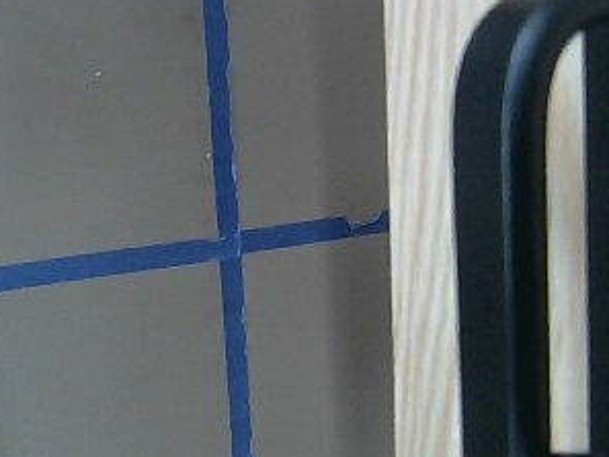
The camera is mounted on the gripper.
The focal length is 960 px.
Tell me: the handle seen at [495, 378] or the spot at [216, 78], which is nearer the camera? handle seen at [495, 378]
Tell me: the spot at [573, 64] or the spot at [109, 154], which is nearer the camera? spot at [573, 64]
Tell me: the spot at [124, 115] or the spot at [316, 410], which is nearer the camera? spot at [124, 115]
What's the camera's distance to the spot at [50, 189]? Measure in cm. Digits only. 35.5
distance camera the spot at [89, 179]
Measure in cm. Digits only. 36.1
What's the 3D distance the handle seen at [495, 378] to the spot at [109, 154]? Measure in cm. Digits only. 24.9
